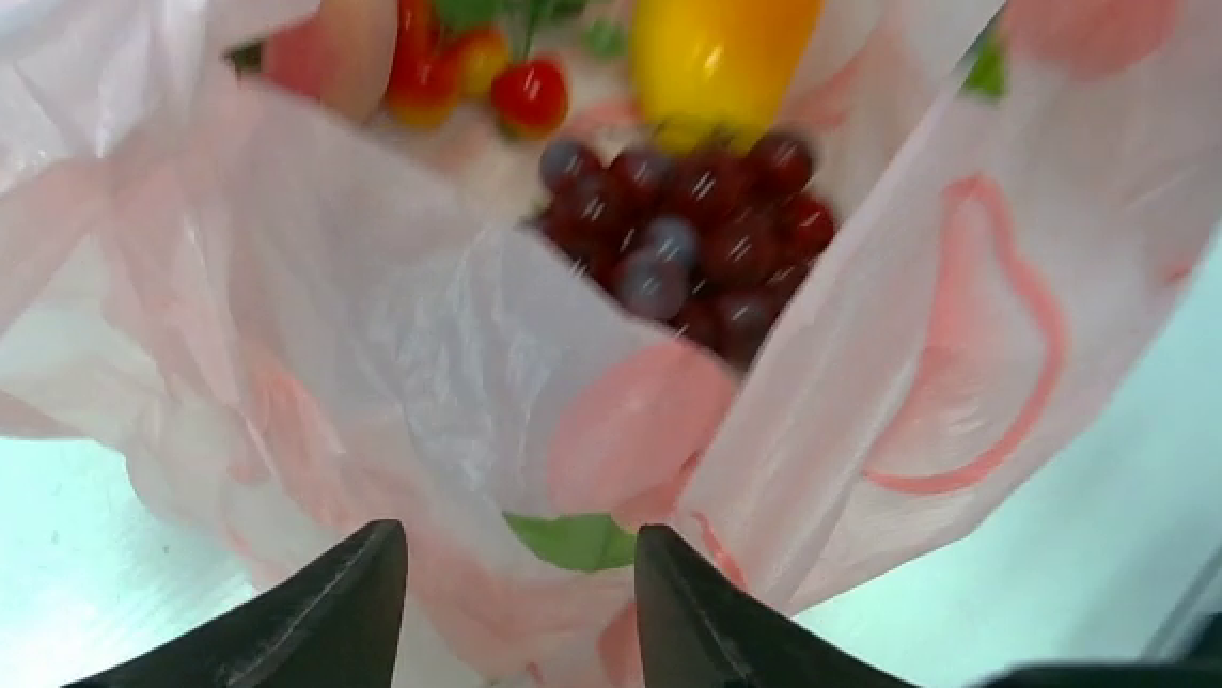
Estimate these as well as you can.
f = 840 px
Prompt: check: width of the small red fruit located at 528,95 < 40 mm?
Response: yes

